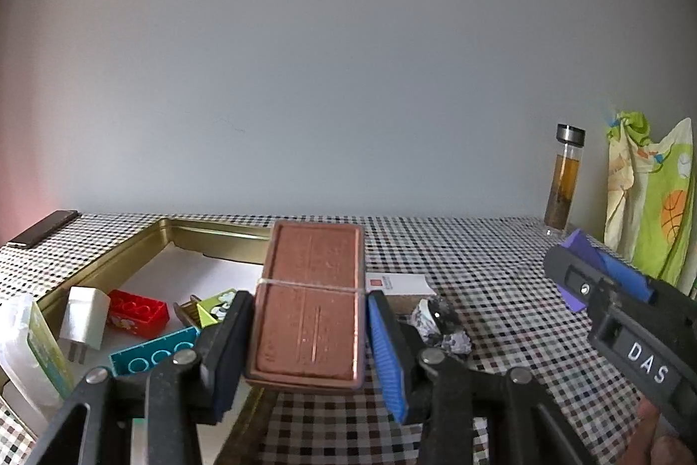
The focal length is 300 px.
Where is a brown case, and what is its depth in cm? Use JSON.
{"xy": [311, 304], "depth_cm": 11.0}
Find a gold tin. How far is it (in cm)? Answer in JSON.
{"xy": [138, 252], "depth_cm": 29.9}
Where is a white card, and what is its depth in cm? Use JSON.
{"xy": [400, 284], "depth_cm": 26.9}
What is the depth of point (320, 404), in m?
0.175
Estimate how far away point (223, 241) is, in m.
0.336
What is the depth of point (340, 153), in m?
0.484
